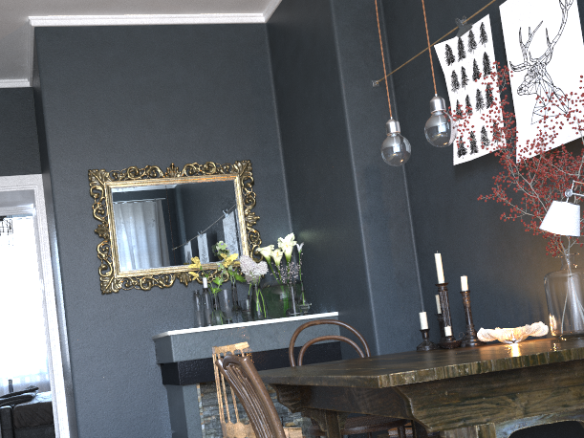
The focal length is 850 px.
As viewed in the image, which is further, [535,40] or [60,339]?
[60,339]

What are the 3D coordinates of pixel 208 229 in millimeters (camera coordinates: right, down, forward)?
(-527, 64, 5353)

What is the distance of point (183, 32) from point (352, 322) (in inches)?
87.9

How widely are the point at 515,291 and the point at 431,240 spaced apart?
76 cm

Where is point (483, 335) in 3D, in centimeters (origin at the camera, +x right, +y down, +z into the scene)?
(71, 43, 315)

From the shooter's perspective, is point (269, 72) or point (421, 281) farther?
point (269, 72)

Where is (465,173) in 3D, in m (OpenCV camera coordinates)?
(0.81, -0.21, 4.04)

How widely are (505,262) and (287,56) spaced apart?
2241 mm

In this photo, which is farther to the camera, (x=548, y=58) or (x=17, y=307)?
(x=17, y=307)

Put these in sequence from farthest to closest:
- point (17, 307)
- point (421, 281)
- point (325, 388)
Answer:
point (17, 307) → point (421, 281) → point (325, 388)

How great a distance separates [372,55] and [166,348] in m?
1.97

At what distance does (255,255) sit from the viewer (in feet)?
17.8

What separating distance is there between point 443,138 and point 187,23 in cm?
306

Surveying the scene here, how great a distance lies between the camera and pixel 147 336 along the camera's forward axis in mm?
5137

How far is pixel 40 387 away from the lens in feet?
33.6

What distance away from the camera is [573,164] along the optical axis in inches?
117

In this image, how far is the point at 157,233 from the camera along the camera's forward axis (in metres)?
5.24

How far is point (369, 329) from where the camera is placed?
4.47 m

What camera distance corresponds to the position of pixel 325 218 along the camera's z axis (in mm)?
4969

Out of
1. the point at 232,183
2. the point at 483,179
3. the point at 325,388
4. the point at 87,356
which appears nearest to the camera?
the point at 325,388

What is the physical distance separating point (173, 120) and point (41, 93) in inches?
32.5

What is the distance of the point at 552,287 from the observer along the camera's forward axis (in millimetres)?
2907

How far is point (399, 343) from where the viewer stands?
14.6ft
